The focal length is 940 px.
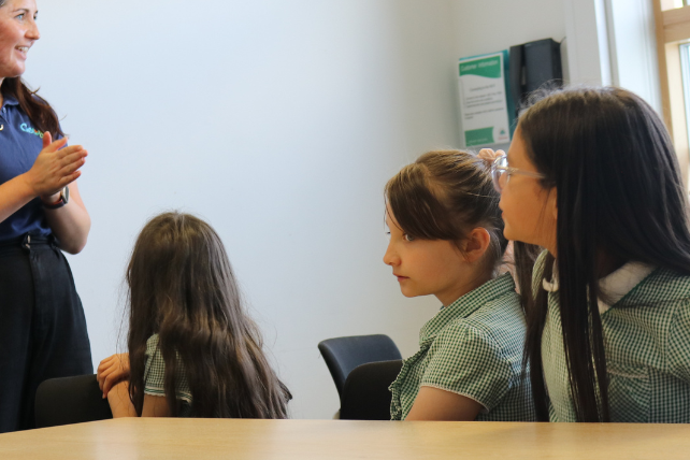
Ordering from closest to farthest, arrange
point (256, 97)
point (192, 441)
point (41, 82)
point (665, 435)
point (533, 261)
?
point (665, 435)
point (192, 441)
point (533, 261)
point (41, 82)
point (256, 97)

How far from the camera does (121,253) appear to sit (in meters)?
3.42

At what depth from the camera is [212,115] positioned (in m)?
3.74

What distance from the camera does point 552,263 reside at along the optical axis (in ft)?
4.69

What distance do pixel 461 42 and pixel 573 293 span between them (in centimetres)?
360

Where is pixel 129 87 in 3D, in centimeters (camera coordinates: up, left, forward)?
(53, 81, 348)

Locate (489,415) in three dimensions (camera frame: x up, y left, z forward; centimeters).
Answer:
(-29, -22, 148)

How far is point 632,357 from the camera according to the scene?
4.17 feet

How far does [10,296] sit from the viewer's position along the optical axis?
1.96 meters

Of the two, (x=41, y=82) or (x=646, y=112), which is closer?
(x=646, y=112)

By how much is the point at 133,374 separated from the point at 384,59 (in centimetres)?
283

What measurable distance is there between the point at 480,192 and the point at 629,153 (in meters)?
0.45

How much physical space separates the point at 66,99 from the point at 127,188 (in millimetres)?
395

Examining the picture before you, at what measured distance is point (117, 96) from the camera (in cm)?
344

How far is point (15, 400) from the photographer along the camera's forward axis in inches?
77.9

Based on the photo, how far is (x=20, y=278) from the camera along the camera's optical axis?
78.1 inches

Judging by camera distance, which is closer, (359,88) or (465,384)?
(465,384)

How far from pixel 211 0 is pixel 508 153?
2579 millimetres

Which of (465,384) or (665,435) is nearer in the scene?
(665,435)

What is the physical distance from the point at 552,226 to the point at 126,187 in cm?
235

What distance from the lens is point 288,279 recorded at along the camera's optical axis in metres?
3.94

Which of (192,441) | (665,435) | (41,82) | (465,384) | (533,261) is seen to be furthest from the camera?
(41,82)

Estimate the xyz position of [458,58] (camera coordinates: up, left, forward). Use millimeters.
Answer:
(856, -566, 4717)
